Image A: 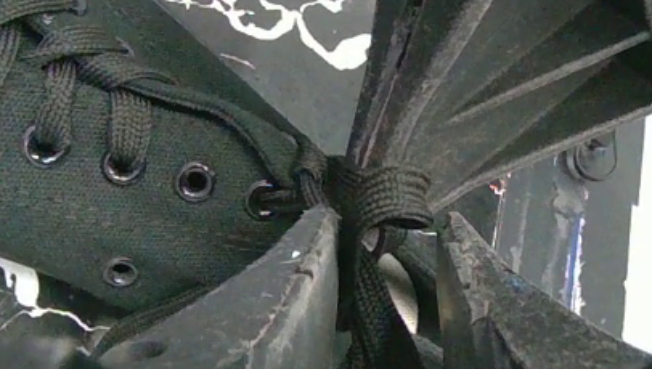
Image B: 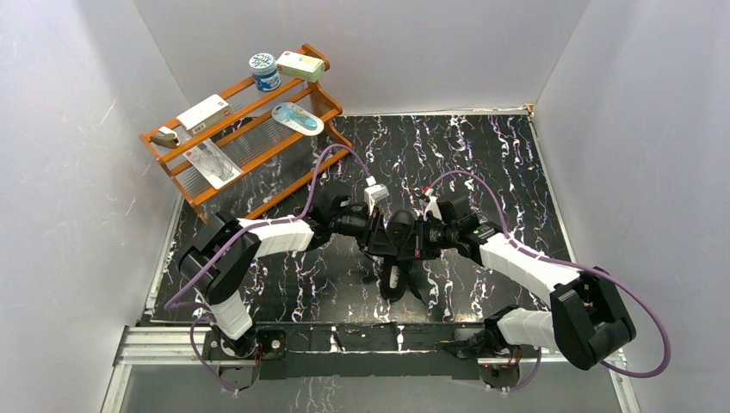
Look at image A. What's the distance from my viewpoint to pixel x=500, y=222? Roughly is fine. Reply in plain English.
The depth is 32 centimetres.
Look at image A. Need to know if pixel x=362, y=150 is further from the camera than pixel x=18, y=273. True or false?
false
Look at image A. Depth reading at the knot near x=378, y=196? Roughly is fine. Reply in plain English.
Roughly 15 centimetres from the viewpoint.
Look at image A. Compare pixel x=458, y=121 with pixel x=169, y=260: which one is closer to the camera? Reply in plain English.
It's pixel x=458, y=121.
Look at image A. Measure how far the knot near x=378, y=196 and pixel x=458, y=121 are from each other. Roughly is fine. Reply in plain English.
~2 centimetres
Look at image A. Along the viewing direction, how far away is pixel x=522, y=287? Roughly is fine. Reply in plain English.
Around 10 centimetres.
